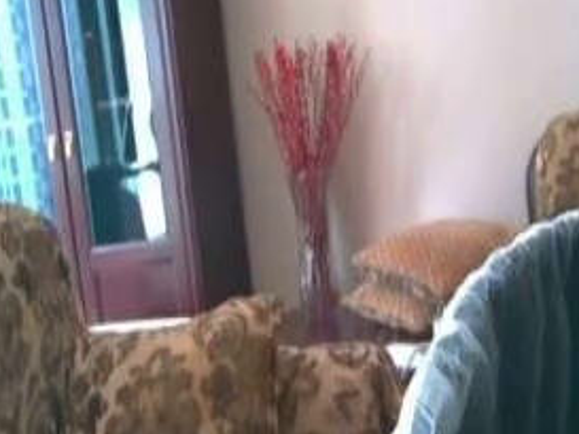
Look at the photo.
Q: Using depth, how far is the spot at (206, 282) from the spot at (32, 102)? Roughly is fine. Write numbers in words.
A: eighty centimetres
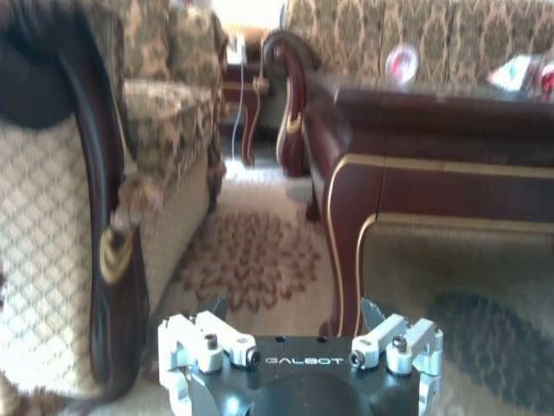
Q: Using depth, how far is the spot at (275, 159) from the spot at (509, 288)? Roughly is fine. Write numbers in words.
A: one hundred forty-three centimetres
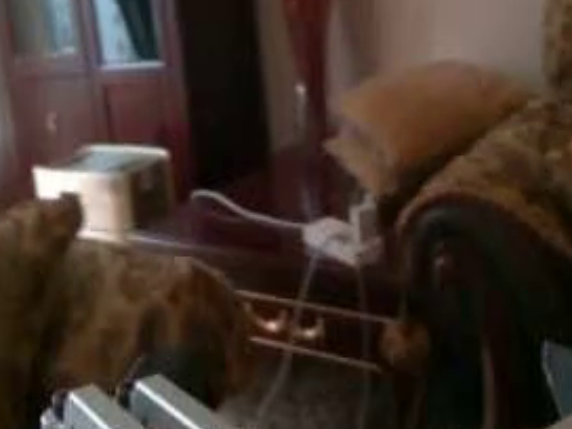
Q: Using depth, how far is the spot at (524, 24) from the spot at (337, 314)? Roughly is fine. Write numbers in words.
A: ninety-two centimetres
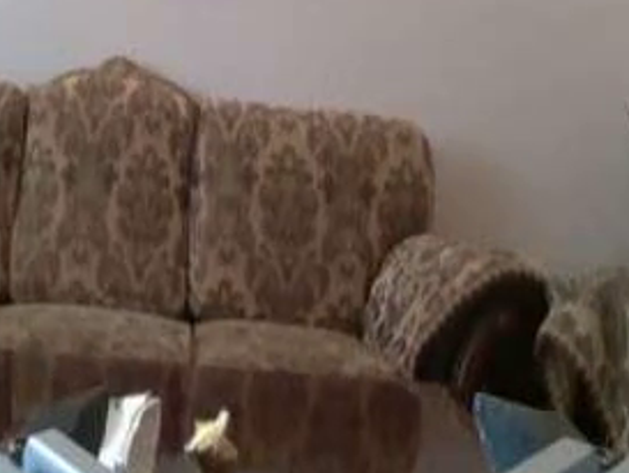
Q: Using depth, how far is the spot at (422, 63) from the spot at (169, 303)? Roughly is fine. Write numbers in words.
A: one hundred eleven centimetres
